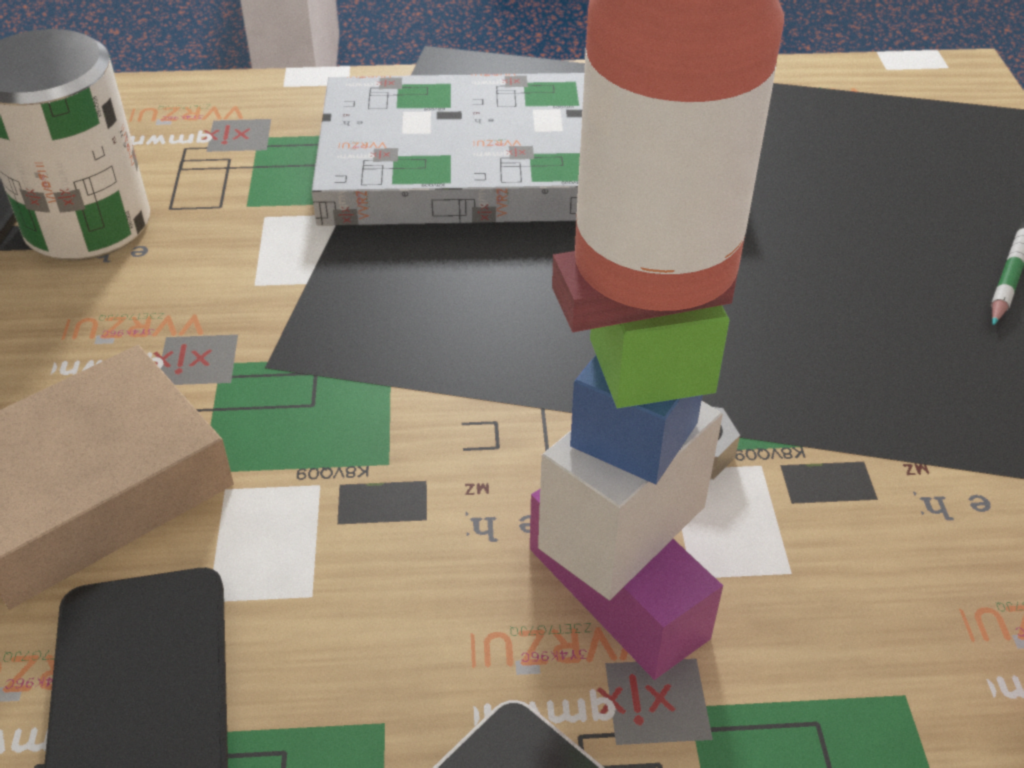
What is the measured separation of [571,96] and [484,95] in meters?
0.056

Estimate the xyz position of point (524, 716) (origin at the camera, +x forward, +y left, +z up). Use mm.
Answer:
(461, -5, -132)

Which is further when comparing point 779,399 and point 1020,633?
point 779,399

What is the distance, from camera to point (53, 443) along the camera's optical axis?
1.732 ft

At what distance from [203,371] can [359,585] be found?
164 millimetres

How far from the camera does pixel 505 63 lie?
831mm

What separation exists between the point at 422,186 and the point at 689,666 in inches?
12.98

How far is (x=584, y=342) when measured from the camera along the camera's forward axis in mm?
625

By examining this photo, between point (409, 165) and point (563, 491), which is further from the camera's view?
point (409, 165)

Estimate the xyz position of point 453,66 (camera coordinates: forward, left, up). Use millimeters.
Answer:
(827, 42, 226)

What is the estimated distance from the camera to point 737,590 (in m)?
0.513

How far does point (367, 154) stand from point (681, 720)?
1.292 feet

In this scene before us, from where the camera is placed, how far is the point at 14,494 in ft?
1.663

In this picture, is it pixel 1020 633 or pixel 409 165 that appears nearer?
pixel 1020 633

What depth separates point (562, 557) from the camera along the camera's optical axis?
18.49 inches

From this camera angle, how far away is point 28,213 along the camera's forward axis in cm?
64.8

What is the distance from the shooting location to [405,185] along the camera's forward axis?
682 millimetres
